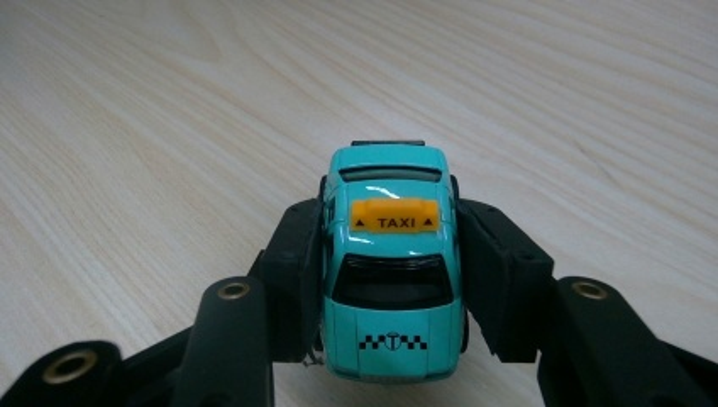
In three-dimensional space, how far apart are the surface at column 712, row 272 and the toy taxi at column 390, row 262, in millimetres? Approximately 123 millimetres.
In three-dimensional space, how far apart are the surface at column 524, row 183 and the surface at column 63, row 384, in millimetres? Approximately 142 millimetres.
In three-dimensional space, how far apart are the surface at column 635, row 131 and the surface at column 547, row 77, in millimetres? Approximately 42 millimetres.
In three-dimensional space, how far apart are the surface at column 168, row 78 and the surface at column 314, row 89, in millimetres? Approximately 69 millimetres.
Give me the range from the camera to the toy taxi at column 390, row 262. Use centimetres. Approximately 7.9 centimetres.
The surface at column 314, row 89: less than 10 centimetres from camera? no
